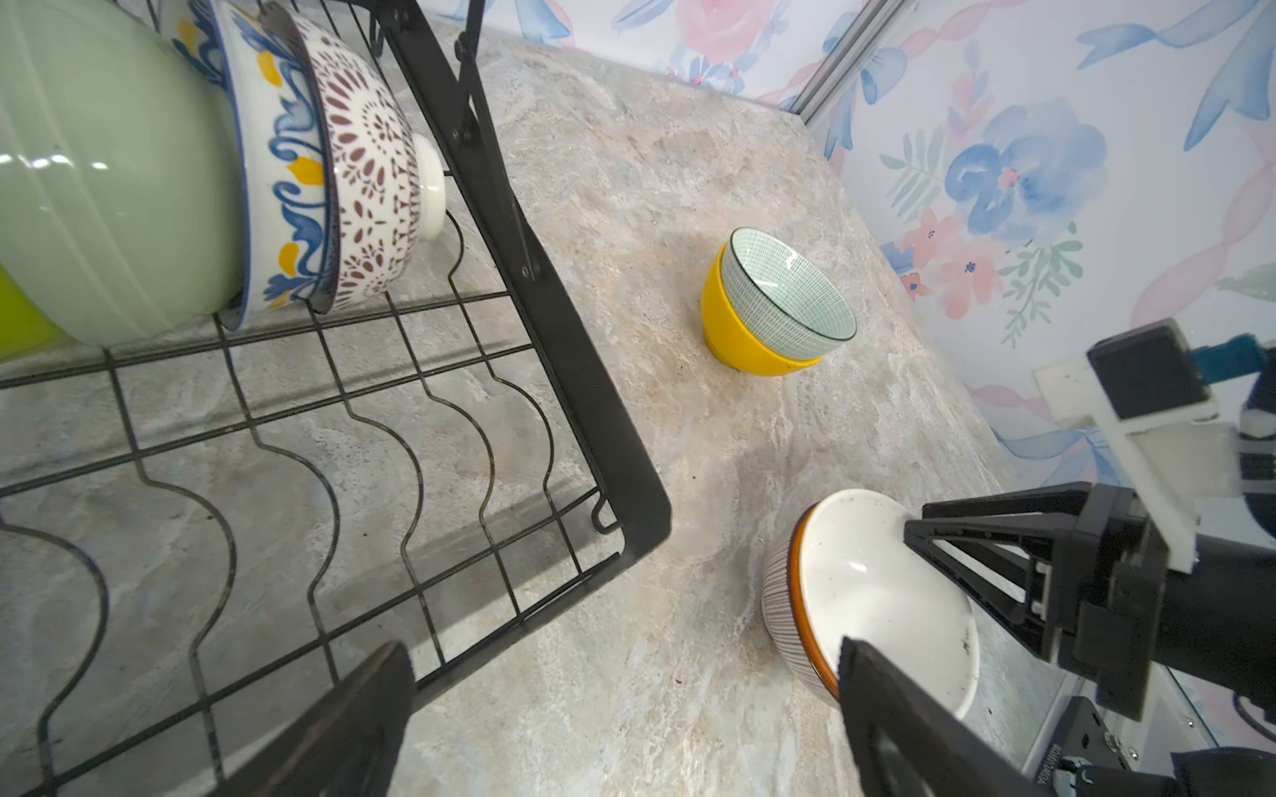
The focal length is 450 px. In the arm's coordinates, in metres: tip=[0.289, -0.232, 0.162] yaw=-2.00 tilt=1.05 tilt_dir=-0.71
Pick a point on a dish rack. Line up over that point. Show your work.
Dish rack: pixel (555, 330)
Where the gripper would land: (494, 669)
Offset right in the image ≈ 0.001 m
Offset up in the image ≈ 0.148 m
Image right, in the arm's axes = (cos(yaw), sin(yaw)) = (cos(-2.00), sin(-2.00)) = (-0.416, -0.909)
Image up, in the arm's axes = (-sin(yaw), cos(yaw)) = (0.909, -0.416)
Move = offset right × image right + offset up × image up = 0.001 × (-0.416, -0.909) + 0.148 × (0.909, -0.416) = (0.134, -0.062) m
Target = tip + move = (0.289, -0.232) + (0.134, -0.062) = (0.423, -0.294) m
Distance to move = √(0.134² + (-0.062)²) = 0.148 m
Already lined up (within 0.02 m)? 0.148 ≥ 0.02, so no
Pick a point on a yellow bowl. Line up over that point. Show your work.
Yellow bowl: pixel (733, 344)
Where the gripper would land: (494, 669)
Offset right in the image ≈ 0.132 m
Offset up in the image ≈ 0.189 m
Image right, in the arm's axes = (cos(yaw), sin(yaw)) = (cos(-2.00), sin(-2.00)) = (-0.416, -0.909)
Image up, in the arm's axes = (-sin(yaw), cos(yaw)) = (0.909, -0.416)
Move = offset right × image right + offset up × image up = 0.132 × (-0.416, -0.909) + 0.189 × (0.909, -0.416) = (0.117, -0.199) m
Target = tip + move = (0.289, -0.232) + (0.117, -0.199) = (0.406, -0.431) m
Distance to move = √(0.117² + (-0.199)²) = 0.231 m
Already lined up (within 0.02 m)? 0.231 ≥ 0.02, so no
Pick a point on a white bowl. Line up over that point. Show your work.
White bowl: pixel (848, 582)
Where the gripper would land: (494, 669)
Offset right in the image ≈ 0.197 m
Offset up in the image ≈ 0.043 m
Image right, in the arm's axes = (cos(yaw), sin(yaw)) = (cos(-2.00), sin(-2.00)) = (-0.416, -0.909)
Image up, in the arm's axes = (-sin(yaw), cos(yaw)) = (0.909, -0.416)
Move = offset right × image right + offset up × image up = 0.197 × (-0.416, -0.909) + 0.043 × (0.909, -0.416) = (-0.043, -0.197) m
Target = tip + move = (0.289, -0.232) + (-0.043, -0.197) = (0.246, -0.429) m
Distance to move = √((-0.043)² + (-0.197)²) = 0.202 m
Already lined up (within 0.02 m)? 0.202 ≥ 0.02, so no
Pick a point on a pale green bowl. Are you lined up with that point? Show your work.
Pale green bowl: pixel (121, 203)
Where the gripper would land: (494, 669)
Offset right in the image ≈ -0.142 m
Offset up in the image ≈ 0.110 m
Image right, in the arm's axes = (cos(yaw), sin(yaw)) = (cos(-2.00), sin(-2.00)) = (-0.416, -0.909)
Image up, in the arm's axes = (-sin(yaw), cos(yaw)) = (0.909, -0.416)
Move = offset right × image right + offset up × image up = -0.142 × (-0.416, -0.909) + 0.110 × (0.909, -0.416) = (0.159, 0.083) m
Target = tip + move = (0.289, -0.232) + (0.159, 0.083) = (0.448, -0.149) m
Distance to move = √(0.159² + 0.083²) = 0.179 m
Lined up (within 0.02 m)? 0.179 ≥ 0.02, so no
